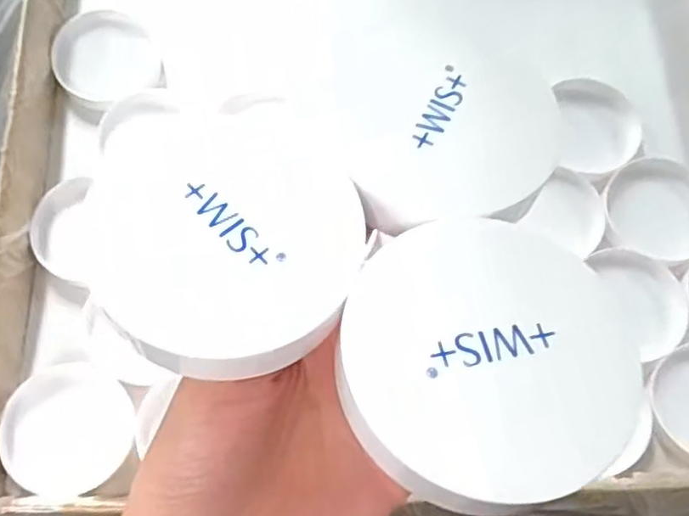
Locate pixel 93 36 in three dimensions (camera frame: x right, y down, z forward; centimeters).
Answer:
(-19.4, -17.1, 50.3)

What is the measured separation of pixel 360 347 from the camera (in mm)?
168

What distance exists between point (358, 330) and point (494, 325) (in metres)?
0.04

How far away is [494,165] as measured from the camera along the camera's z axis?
0.665ft

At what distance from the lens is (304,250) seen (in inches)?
7.04

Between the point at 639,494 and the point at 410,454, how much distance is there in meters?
0.27

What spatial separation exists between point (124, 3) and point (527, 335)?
474mm

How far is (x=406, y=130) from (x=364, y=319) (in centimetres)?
6.7

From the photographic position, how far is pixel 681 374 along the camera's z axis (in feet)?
1.43

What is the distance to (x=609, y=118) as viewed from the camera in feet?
1.64

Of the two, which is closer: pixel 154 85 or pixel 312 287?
pixel 312 287

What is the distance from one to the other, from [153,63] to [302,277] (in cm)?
39.1

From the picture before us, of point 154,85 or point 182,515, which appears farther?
point 154,85

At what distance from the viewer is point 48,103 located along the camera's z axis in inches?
18.67

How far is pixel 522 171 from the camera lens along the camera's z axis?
7.99 inches

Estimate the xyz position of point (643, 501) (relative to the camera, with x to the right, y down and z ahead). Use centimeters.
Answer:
(16.4, 13.4, 37.0)

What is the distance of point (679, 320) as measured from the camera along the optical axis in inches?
17.42

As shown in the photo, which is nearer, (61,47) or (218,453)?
(218,453)

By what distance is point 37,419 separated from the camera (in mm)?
409

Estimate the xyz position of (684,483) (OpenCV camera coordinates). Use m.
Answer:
(0.188, 0.125, 0.373)

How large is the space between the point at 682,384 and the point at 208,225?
37.1 centimetres
